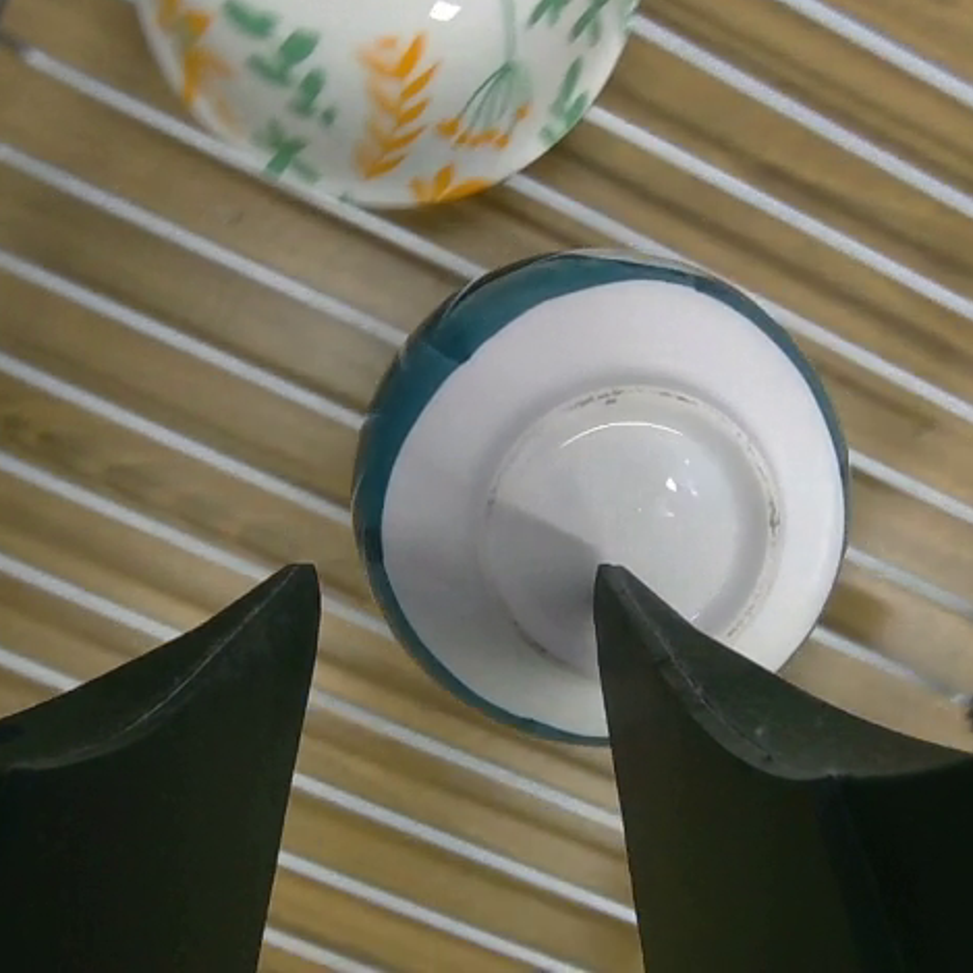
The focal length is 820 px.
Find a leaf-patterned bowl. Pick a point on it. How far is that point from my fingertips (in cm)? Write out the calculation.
Where the fingertips would meet: pixel (453, 587), depth ≈ 14.9 cm
Leaf-patterned bowl: pixel (370, 90), depth ≈ 16.3 cm
Forward = object depth - fingertip depth = 16.3 - 14.9 = 1.4 cm
Right of the fingertips ≈ -1.8 cm
Down from the fingertips ≈ -9.8 cm
Straight-line distance = √(forward² + right² + down²) = √(1.4² + (-1.8)² + (-9.8)²) = 10.1 cm
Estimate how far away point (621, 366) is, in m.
0.144
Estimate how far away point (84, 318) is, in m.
0.243
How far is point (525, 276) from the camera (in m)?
0.153
